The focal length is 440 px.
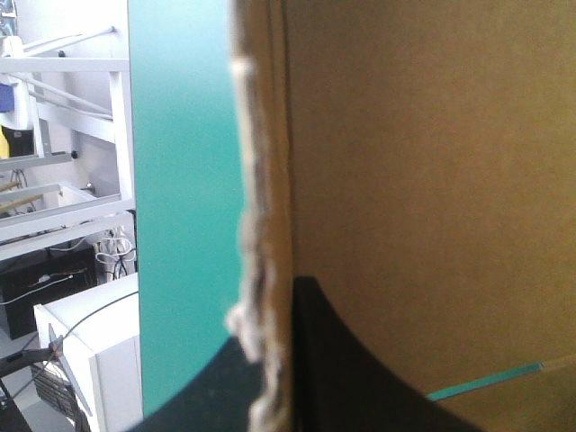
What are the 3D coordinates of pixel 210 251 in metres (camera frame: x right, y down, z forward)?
(-0.075, 0.059, 0.452)

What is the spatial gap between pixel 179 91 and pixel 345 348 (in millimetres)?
386

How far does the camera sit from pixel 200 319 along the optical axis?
49.5 cm

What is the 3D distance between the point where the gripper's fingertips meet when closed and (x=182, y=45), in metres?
0.350

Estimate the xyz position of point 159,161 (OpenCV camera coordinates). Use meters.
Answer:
(-0.134, -0.035, 0.479)

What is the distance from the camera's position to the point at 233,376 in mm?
73

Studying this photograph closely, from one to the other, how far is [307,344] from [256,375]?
14mm

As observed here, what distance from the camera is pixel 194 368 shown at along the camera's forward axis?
52.5 cm

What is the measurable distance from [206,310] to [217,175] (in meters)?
0.158

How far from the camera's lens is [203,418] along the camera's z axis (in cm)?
6.1

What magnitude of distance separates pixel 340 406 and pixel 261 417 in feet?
0.037

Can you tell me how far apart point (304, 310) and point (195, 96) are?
1.138 feet

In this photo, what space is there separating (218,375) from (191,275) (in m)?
0.427

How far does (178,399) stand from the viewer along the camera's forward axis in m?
0.067

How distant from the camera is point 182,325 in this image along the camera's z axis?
0.524 metres

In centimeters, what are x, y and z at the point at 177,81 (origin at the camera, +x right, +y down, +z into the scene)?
(-10.2, -10.8, 42.8)

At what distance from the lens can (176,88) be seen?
43.1 centimetres

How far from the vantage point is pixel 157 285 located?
543mm

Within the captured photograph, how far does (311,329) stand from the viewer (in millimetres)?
88
